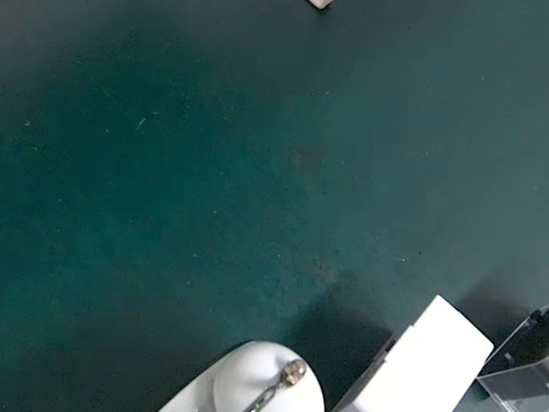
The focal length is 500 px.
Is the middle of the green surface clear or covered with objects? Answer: Clear of objects
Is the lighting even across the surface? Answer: No, it has darker, shadowed areas
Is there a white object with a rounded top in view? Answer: Yes, at the bottom edge
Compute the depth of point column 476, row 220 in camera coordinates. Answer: About 30.2 cm.
